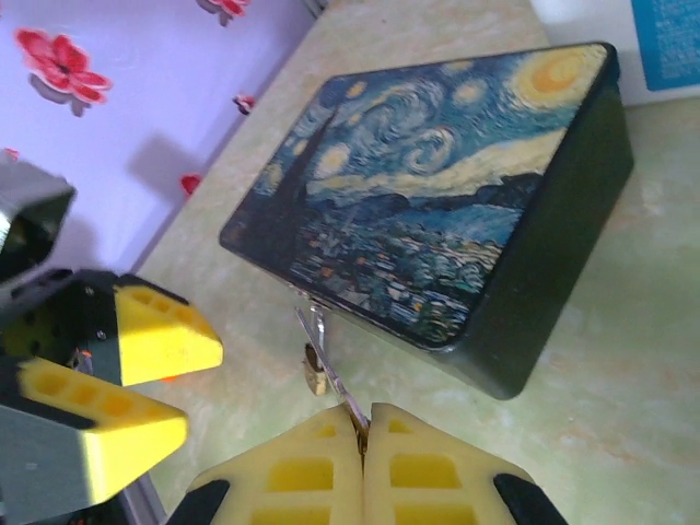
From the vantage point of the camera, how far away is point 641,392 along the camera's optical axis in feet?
0.66

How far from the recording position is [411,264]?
0.21 meters

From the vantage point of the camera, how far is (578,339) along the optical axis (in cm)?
23.1

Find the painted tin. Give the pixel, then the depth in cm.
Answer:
[438,197], 22.4 cm

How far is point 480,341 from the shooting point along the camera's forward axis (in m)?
0.18

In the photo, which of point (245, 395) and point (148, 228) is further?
point (148, 228)

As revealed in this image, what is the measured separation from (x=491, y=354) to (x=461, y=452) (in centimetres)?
13.4

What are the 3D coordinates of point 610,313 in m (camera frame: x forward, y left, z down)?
(0.227, -0.139, 0.027)

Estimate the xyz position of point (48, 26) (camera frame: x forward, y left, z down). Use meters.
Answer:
(0.576, 0.415, -0.323)

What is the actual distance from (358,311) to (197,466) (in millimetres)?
245

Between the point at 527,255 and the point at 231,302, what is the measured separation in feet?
1.10

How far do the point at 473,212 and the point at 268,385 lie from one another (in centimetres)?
23.5

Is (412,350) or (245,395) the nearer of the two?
(412,350)

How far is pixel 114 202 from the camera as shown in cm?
67.5

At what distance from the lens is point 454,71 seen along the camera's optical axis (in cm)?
27.0

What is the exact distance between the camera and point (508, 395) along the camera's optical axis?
0.23 m

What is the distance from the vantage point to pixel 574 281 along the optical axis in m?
0.24

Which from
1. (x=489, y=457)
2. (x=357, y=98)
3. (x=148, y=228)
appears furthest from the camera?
(x=148, y=228)
